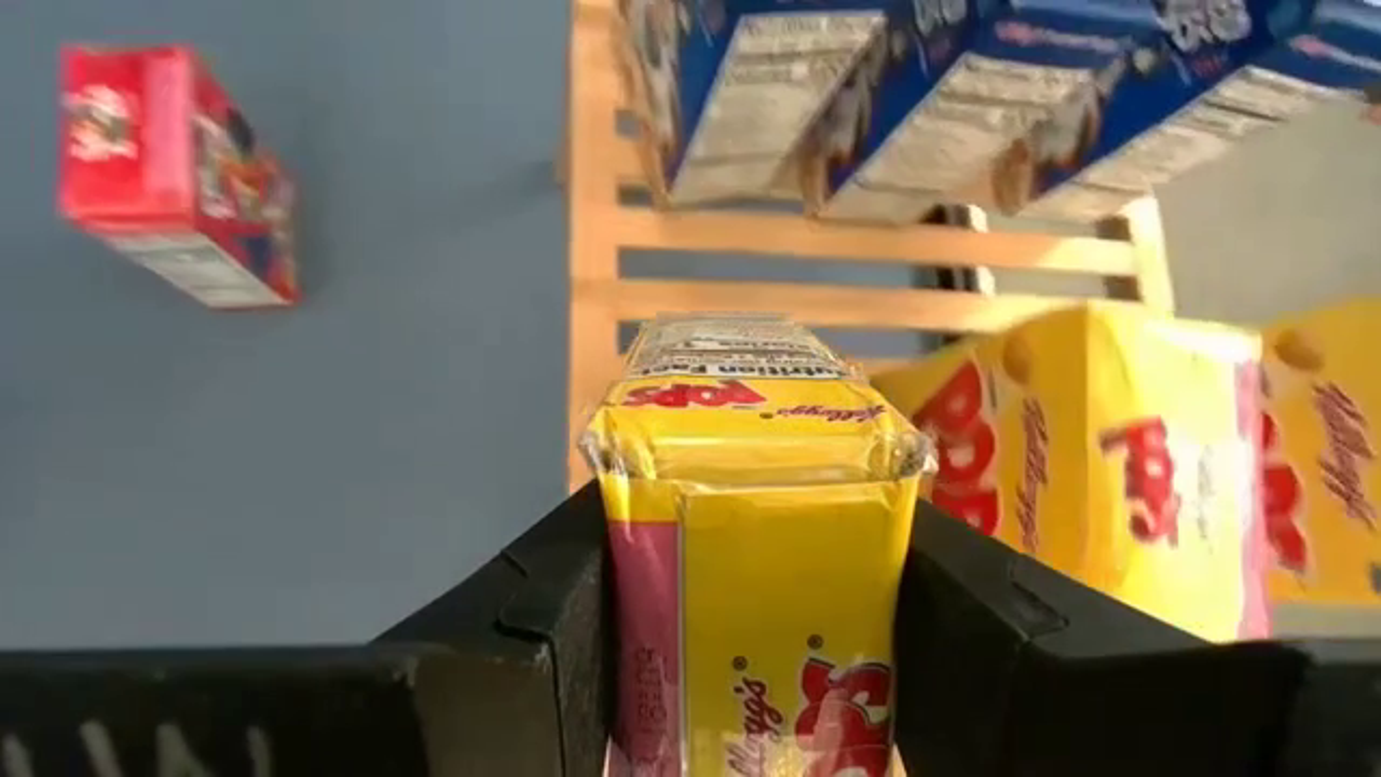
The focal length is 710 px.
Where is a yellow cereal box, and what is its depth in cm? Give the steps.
Pixel: (756, 454)
Edges: (611, 547), (905, 547)
Size in pixels = 905 − 611 = 294 px
Real size ≈ 3.2 cm
Distance from the camera = focal length × real size / size in pixels = 710 × 3.2 / 294 = 7.7 cm
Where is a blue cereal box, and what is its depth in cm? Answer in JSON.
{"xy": [745, 61], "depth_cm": 17.4}
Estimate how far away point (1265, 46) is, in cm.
18.6
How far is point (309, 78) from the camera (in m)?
0.404
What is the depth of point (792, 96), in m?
0.193
